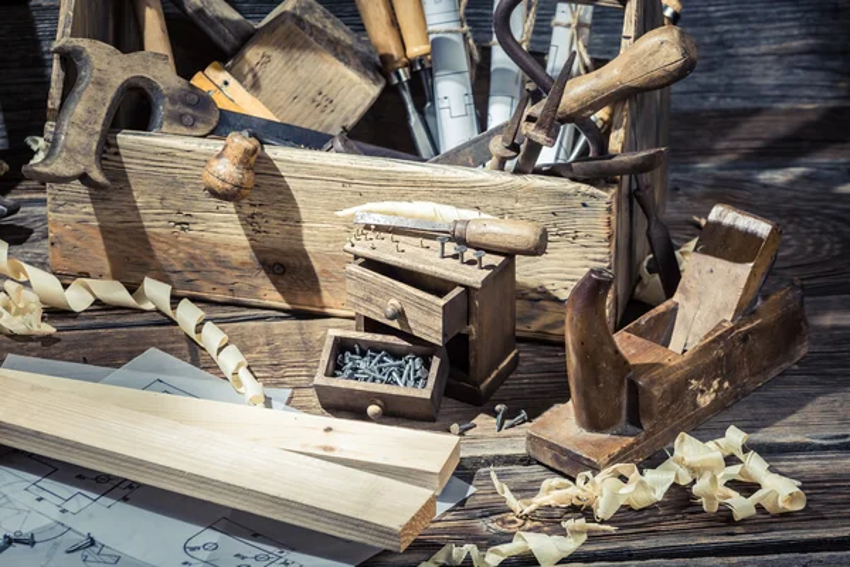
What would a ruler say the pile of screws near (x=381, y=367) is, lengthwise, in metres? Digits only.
0.06

